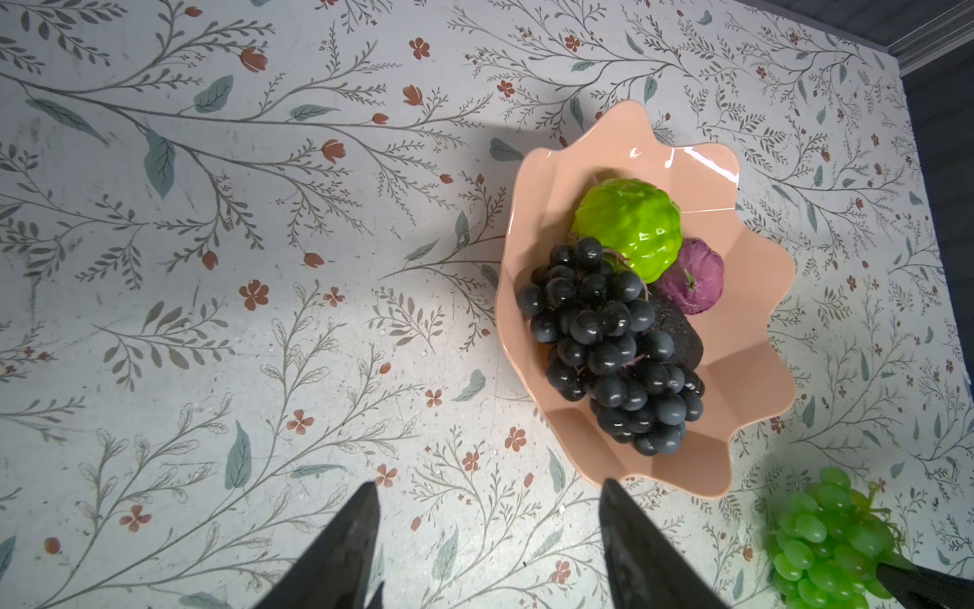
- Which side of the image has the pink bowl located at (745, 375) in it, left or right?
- right
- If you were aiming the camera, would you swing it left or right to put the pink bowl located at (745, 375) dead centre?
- right
